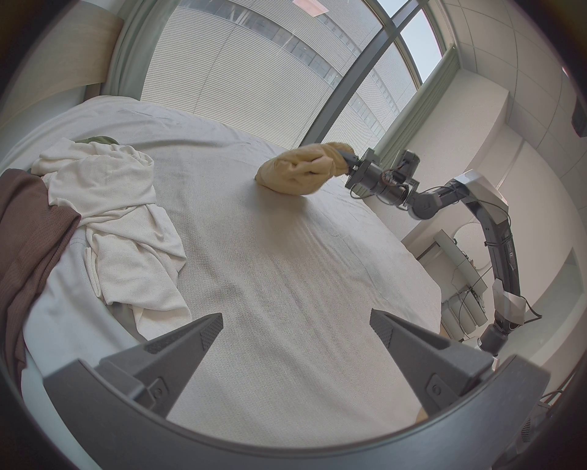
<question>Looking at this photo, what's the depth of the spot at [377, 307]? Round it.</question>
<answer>Approximately 31 cm</answer>
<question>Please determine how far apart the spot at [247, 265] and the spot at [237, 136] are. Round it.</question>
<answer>Approximately 76 cm</answer>
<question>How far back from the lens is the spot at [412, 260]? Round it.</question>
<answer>Approximately 80 cm</answer>
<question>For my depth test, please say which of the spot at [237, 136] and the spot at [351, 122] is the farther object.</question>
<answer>The spot at [351, 122]</answer>
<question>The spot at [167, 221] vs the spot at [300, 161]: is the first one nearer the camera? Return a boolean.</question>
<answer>True</answer>
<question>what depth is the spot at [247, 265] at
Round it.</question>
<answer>Approximately 22 cm</answer>
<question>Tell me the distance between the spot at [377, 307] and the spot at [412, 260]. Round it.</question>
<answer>Approximately 71 cm</answer>
